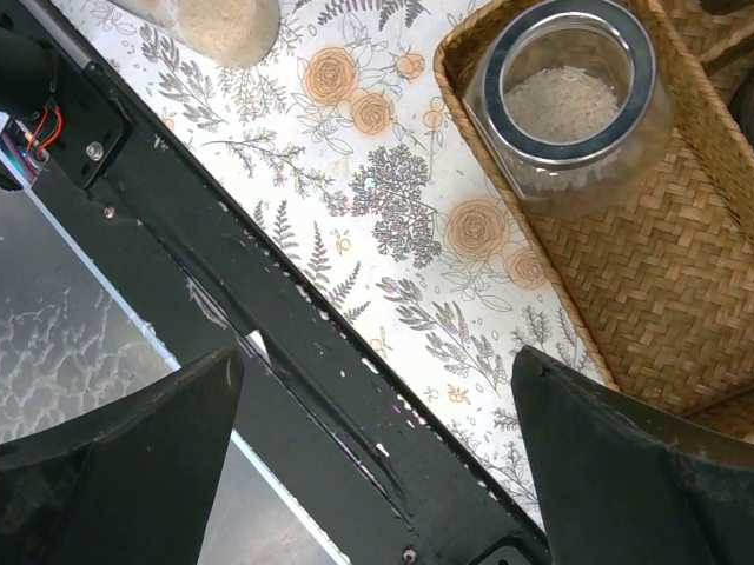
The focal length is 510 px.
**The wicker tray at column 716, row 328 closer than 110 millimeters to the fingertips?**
No

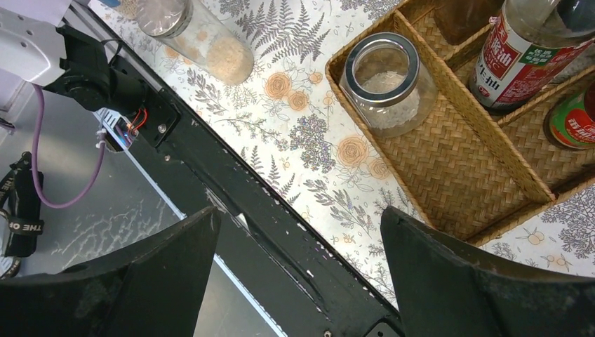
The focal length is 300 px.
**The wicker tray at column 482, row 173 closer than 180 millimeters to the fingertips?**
No

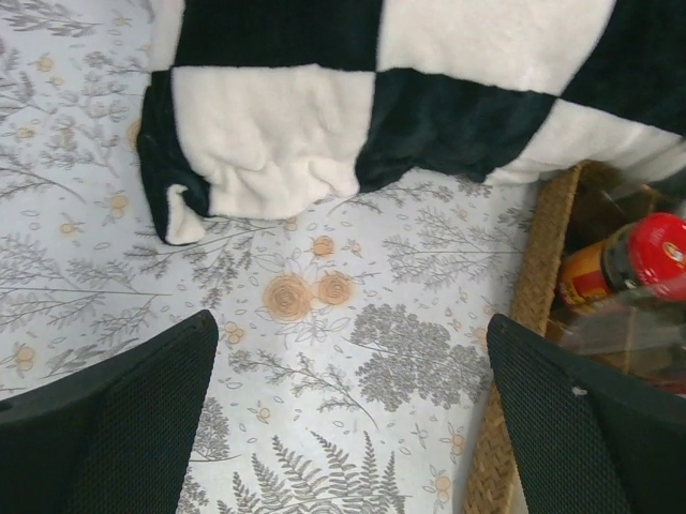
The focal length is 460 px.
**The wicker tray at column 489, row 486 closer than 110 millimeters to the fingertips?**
No

